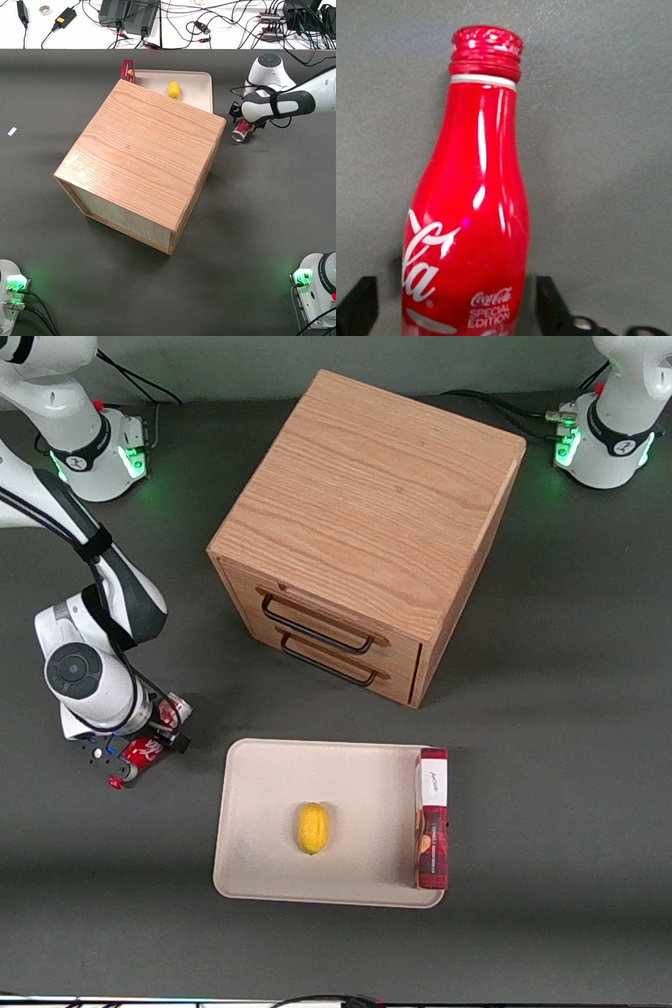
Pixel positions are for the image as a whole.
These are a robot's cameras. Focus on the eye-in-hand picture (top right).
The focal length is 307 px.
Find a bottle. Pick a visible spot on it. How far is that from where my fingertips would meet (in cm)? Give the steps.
Where the fingertips would meet: pixel (453, 285), depth: about 15.5 cm
Bottle: pixel (469, 228), depth: about 10.5 cm
Ahead = object depth - fingertip depth = 10.5 - 15.5 = -5.0 cm
Right of the fingertips: about 0.9 cm
Down from the fingertips: about -3.7 cm
Straight-line distance = sqrt(ahead^2 + right^2 + down^2) = sqrt((-5.0)^2 + 0.9^2 + (-3.7)^2) = 6.3 cm
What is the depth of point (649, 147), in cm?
15.5
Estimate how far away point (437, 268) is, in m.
0.105
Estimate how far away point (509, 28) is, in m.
0.144
